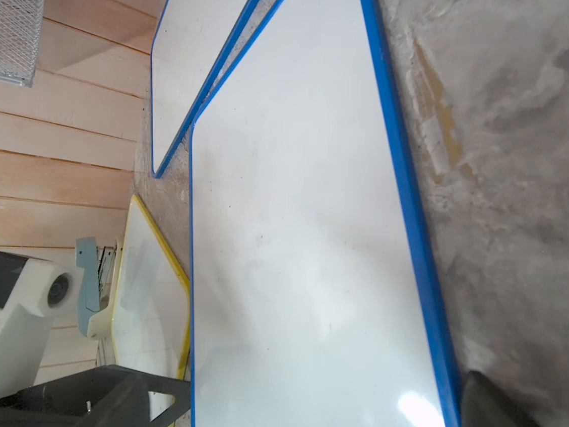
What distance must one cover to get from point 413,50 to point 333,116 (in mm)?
45

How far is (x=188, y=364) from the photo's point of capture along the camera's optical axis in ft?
0.93

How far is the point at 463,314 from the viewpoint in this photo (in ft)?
0.33

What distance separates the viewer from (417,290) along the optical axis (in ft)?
0.37

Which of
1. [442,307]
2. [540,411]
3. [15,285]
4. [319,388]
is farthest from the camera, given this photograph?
[15,285]

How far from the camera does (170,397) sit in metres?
0.25

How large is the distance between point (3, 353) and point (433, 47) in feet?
0.84

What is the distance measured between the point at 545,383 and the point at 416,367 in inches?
1.49

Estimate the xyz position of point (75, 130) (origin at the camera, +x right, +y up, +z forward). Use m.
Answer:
(-0.317, 0.119, 0.537)

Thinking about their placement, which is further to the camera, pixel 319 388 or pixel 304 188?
pixel 304 188

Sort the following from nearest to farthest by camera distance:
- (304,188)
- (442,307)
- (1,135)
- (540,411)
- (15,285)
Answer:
1. (540,411)
2. (442,307)
3. (304,188)
4. (15,285)
5. (1,135)

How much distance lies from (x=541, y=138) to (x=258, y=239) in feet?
0.49

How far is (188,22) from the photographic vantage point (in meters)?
0.36

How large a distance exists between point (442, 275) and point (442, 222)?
0.02m

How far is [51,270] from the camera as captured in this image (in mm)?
215

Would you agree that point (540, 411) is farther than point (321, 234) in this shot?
No

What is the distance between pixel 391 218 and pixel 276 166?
87 millimetres

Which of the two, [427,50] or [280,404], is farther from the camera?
[280,404]

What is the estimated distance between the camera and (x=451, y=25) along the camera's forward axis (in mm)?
109

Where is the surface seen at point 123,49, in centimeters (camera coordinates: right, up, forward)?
(-24.4, 23.5, 52.6)

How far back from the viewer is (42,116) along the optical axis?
1.676ft

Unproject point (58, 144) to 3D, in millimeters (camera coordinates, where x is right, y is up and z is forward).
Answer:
(-338, 98, 533)

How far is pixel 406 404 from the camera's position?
11.4 cm
